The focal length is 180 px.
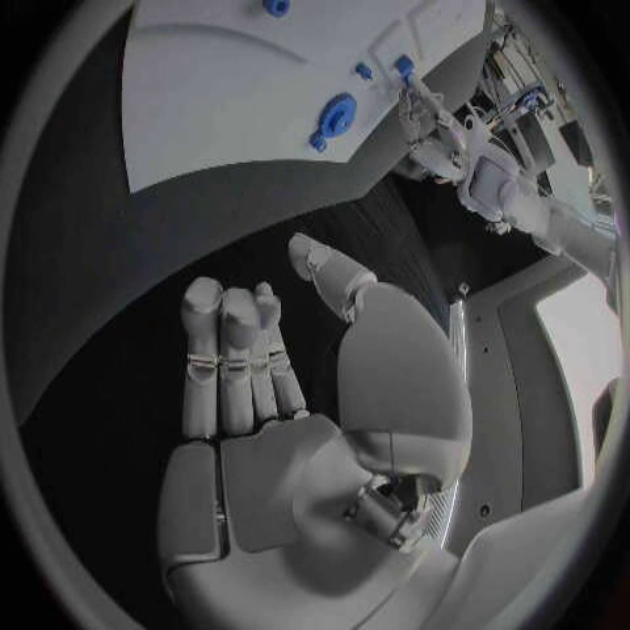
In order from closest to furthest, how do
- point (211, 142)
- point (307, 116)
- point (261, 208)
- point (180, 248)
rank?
point (211, 142) < point (307, 116) < point (180, 248) < point (261, 208)

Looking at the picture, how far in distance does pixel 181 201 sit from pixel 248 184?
0.10 m

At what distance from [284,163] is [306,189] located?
0.450 ft

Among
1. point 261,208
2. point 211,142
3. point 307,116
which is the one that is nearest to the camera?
point 211,142

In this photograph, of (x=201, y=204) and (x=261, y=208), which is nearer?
(x=201, y=204)

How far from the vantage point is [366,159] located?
1.320ft

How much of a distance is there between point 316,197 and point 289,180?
17.5cm

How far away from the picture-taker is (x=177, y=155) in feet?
0.34

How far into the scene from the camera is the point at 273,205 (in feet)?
1.05

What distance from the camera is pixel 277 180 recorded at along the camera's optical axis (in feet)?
0.84

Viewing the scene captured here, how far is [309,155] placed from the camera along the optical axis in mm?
242

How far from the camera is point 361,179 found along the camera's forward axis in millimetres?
526

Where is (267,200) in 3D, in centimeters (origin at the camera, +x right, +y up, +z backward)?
(-7.7, 16.4, -28.8)

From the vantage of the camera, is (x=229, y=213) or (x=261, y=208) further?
(x=261, y=208)

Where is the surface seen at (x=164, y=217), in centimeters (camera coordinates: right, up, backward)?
(-16.2, 8.6, -14.6)

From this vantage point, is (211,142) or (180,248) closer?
(211,142)

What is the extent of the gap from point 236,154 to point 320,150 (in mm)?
120

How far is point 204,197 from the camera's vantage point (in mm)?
174

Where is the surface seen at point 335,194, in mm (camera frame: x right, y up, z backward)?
(80, 300, -507)

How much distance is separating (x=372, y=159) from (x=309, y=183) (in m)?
0.24

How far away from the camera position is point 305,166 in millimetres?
270

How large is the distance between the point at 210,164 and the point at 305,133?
0.13 metres

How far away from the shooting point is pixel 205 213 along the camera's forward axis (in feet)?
0.65
